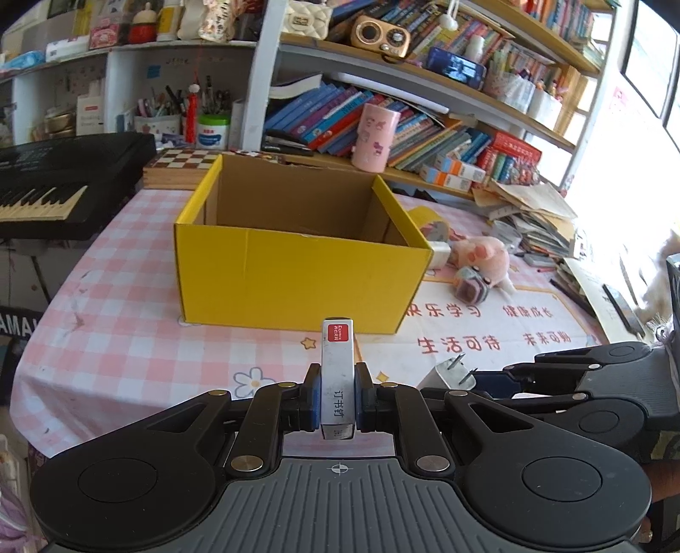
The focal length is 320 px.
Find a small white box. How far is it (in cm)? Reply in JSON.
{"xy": [338, 419], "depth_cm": 10.9}
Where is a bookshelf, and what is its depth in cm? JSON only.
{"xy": [331, 56], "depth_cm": 58.9}
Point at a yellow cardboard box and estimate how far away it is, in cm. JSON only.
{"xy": [277, 246], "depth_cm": 26.3}
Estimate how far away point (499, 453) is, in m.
0.058
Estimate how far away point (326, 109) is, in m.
0.684
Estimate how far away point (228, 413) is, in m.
0.084
